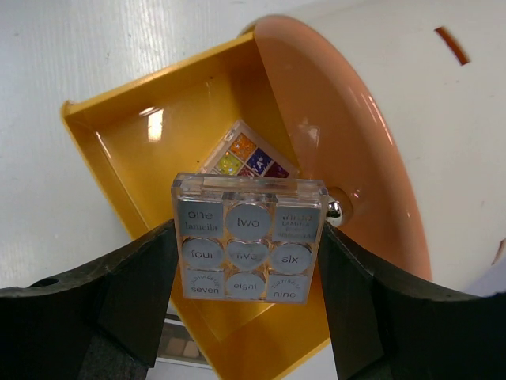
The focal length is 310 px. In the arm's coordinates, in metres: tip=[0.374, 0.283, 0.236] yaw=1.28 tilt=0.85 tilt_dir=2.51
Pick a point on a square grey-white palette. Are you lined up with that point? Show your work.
Square grey-white palette: at (247, 252)
Spot straight below the gripper: (247, 227)
Offset right in the image ≈ -0.005 m
Offset up in the image ≈ -0.009 m
Image right, in the arm's axes = (cos(yaw), sin(yaw)) = (cos(1.28), sin(1.28)) = (0.287, 0.958)
Image up, in the arm's axes = (-sin(yaw), cos(yaw)) = (-0.958, 0.287)
Move = offset right * image right + offset up * image up = -0.005 * (0.287, 0.958) + (-0.009) * (-0.958, 0.287) = (0.007, -0.007) m
New position = tip + move = (0.374, 0.283) + (0.007, -0.007) = (0.381, 0.276) m
Distance to move = sqrt(0.007^2 + (-0.007)^2) = 0.010 m
Lined up (within 0.02 m)? 0.010 < 0.02, so yes
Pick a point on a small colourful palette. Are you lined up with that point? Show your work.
Small colourful palette: at (247, 157)
Spot straight below the gripper: (247, 227)
Offset right in the image ≈ 0.033 m
Offset up in the image ≈ 0.034 m
Image right, in the arm's axes = (cos(yaw), sin(yaw)) = (cos(1.28), sin(1.28)) = (0.287, 0.958)
Image up, in the arm's axes = (-sin(yaw), cos(yaw)) = (-0.958, 0.287)
Move = offset right * image right + offset up * image up = 0.033 * (0.287, 0.958) + 0.034 * (-0.958, 0.287) = (-0.023, 0.041) m
New position = tip + move = (0.374, 0.283) + (-0.023, 0.041) = (0.351, 0.324) m
Distance to move = sqrt((-0.023)^2 + 0.041^2) = 0.047 m
Lined up (within 0.02 m)? 0.047 >= 0.02, so no
